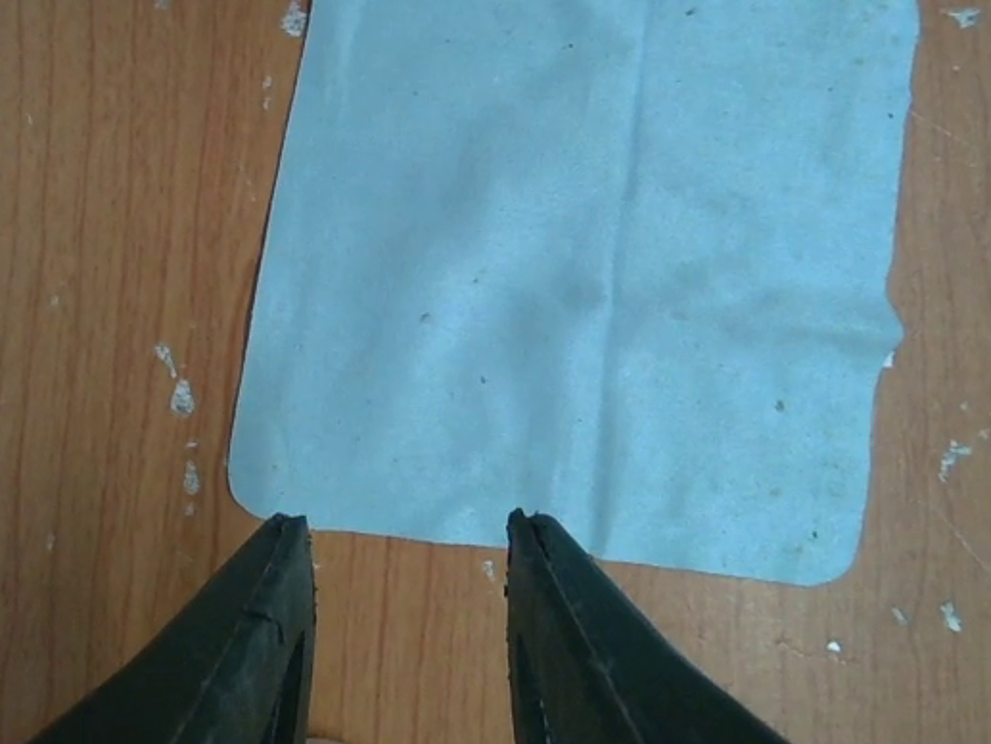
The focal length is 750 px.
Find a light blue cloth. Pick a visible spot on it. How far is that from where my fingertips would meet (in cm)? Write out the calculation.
Where the fingertips would meet: pixel (410, 564), depth ~ 9.5 cm
Light blue cloth: pixel (579, 244), depth ~ 15.7 cm
Forward = object depth - fingertip depth = 15.7 - 9.5 = 6.2 cm
Right of the fingertips ~ 3.6 cm
Down from the fingertips ~ -4.4 cm
Distance = sqrt(forward**2 + right**2 + down**2) = sqrt(6.2**2 + 3.6**2 + (-4.4)**2) = 8.4 cm
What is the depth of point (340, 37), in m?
0.157
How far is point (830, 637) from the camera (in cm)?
15.6
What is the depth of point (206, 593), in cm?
7.1
